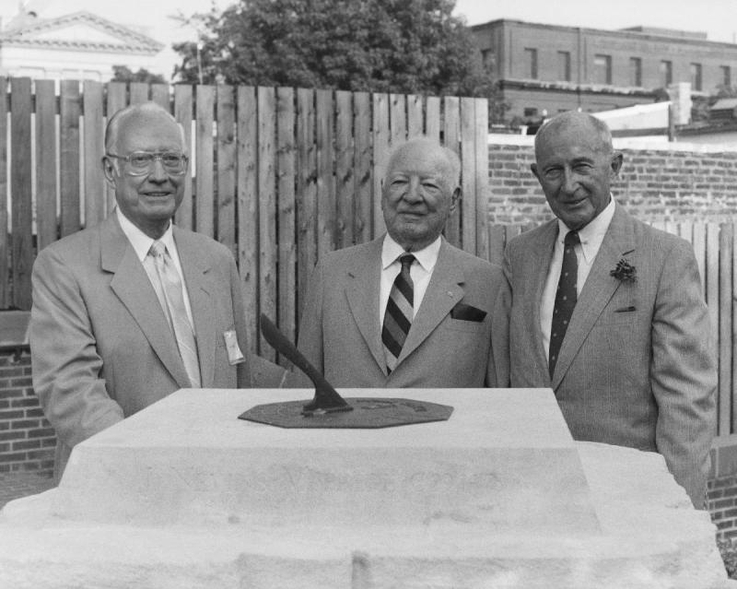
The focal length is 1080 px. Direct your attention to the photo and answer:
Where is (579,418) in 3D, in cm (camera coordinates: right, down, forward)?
(61, 36, 316)

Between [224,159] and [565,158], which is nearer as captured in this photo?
[565,158]

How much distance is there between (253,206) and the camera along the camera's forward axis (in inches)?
292

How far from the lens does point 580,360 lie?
123 inches

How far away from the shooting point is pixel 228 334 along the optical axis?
10.8 feet

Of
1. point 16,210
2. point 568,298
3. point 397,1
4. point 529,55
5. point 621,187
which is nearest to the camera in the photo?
point 568,298

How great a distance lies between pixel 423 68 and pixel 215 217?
25071 mm

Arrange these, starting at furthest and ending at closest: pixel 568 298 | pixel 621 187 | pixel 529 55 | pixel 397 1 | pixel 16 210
pixel 529 55, pixel 397 1, pixel 621 187, pixel 16 210, pixel 568 298

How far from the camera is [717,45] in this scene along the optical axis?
225 ft

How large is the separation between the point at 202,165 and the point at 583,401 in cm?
462

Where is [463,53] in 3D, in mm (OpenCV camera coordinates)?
(2877, -7254, 32656)

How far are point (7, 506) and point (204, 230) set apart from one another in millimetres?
5027

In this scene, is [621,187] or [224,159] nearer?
[224,159]

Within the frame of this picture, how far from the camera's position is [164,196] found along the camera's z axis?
3.16 metres

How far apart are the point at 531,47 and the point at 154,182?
58445 mm

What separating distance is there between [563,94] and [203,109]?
1947 inches

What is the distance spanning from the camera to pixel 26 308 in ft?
22.9

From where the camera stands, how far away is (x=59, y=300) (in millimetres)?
3031

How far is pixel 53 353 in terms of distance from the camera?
2.91 metres

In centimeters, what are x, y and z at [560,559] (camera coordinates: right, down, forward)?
(34, 47, 192)

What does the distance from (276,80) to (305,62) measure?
969 millimetres

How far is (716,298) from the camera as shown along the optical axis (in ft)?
23.0

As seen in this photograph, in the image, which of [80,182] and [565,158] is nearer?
[565,158]
